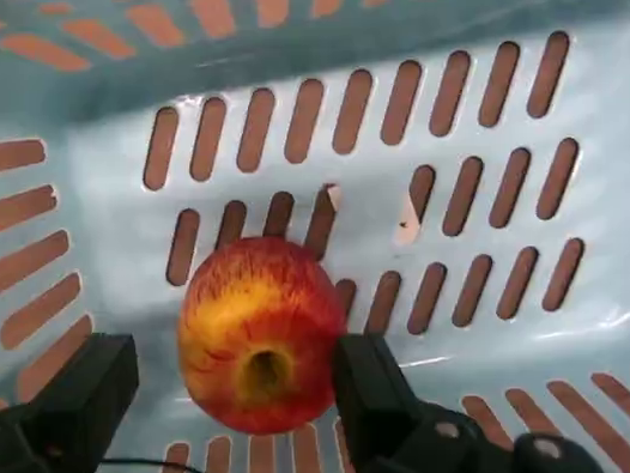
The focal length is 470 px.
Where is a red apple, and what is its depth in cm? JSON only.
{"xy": [260, 316], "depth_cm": 15.9}
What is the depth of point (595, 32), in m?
0.198
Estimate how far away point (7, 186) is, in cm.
16.3
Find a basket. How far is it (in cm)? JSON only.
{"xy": [127, 89], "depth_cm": 20.1}
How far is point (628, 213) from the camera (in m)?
0.212
